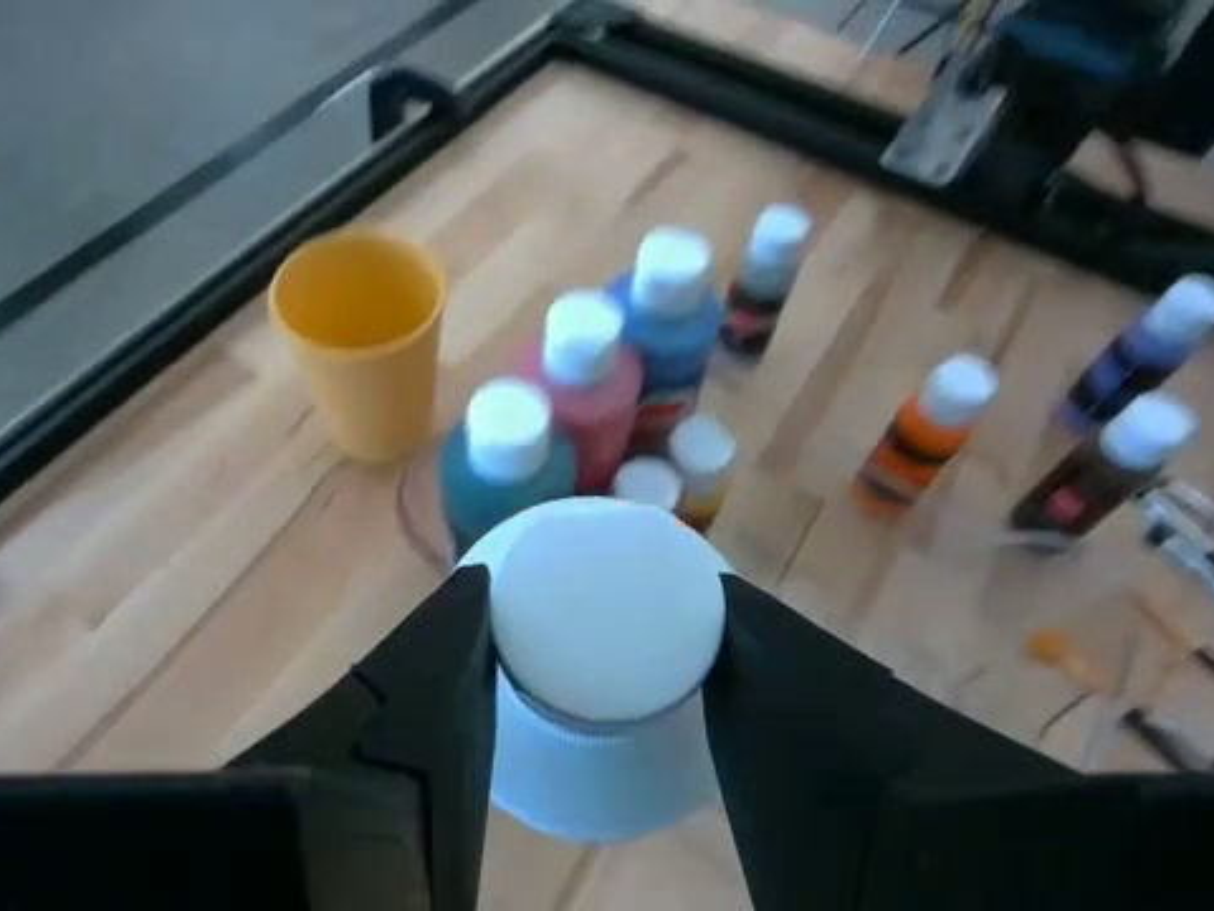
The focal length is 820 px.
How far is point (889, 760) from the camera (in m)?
0.060
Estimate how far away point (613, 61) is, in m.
0.664
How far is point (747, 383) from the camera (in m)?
0.497
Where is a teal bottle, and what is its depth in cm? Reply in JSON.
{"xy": [504, 456], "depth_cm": 26.5}
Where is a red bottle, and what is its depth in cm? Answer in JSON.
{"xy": [582, 368], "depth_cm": 29.4}
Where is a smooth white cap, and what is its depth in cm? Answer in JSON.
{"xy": [674, 251], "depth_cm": 31.0}
